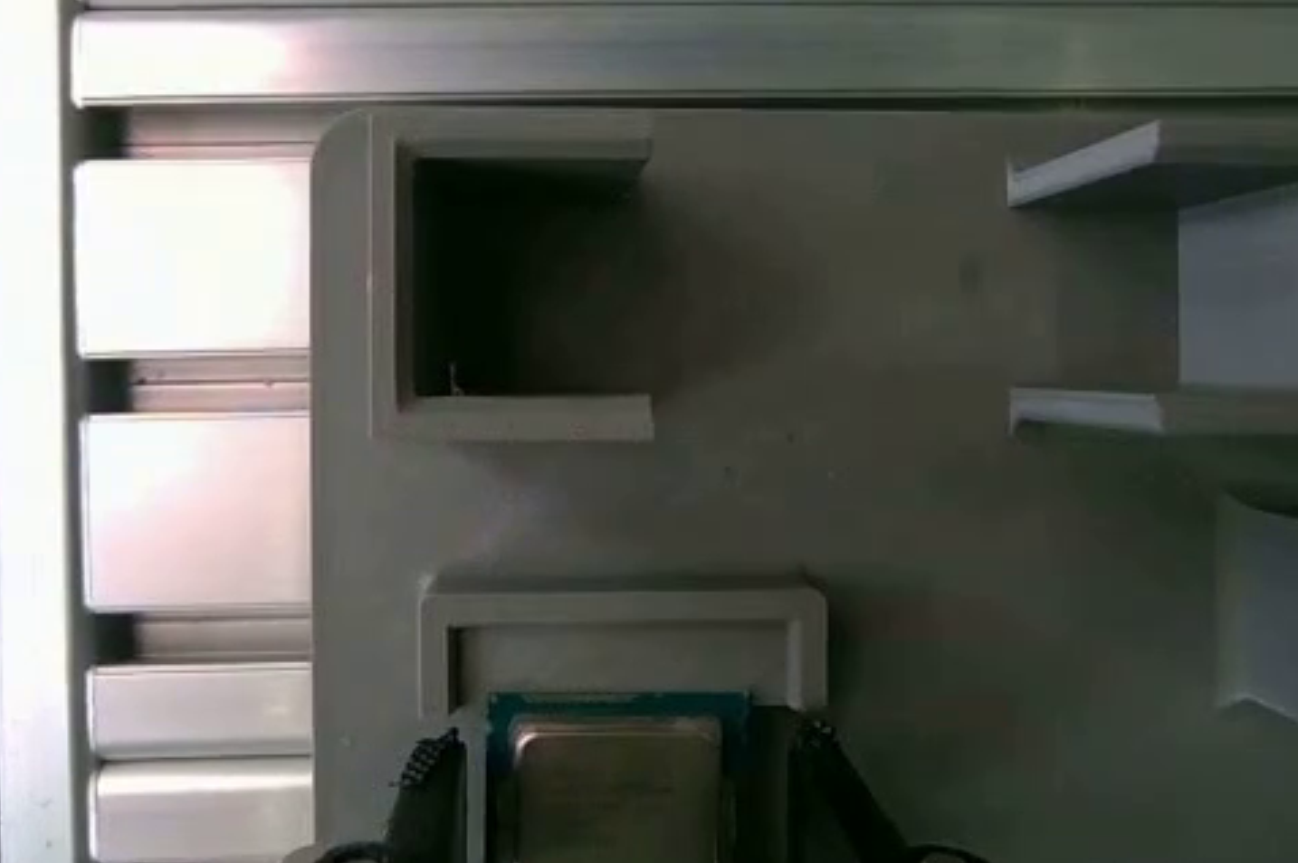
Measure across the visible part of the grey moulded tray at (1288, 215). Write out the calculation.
Actual size ≈ 3.8 cm
Opposite edges: (1211, 121), (1215, 433)
Size in the image = √((1215 - 1211)² + (433 - 121)²) = 312 px
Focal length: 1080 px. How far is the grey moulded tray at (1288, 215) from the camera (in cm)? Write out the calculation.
Distance = focal length × actual size / size in the image = 1080 × 3.8 / 312 = 13.2 cm
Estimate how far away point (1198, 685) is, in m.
0.17
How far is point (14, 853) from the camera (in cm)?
16.8
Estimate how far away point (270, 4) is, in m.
0.17
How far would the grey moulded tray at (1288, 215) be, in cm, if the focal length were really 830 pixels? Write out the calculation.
Distance = focal length × actual size / size in the image = 830 × 3.8 / 312 = 10.1 cm
